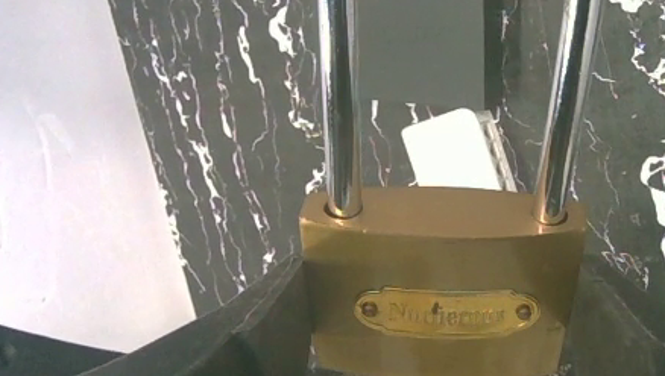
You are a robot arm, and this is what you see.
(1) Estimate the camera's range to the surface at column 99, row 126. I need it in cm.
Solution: 83.1 centimeters
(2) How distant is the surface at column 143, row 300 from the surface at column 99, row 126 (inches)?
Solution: 8.5 inches
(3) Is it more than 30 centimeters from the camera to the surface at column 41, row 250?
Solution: Yep
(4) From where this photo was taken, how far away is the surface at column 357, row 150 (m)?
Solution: 0.132 meters
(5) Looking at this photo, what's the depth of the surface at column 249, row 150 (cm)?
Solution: 67.2 centimeters
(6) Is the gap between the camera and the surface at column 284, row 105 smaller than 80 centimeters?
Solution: Yep
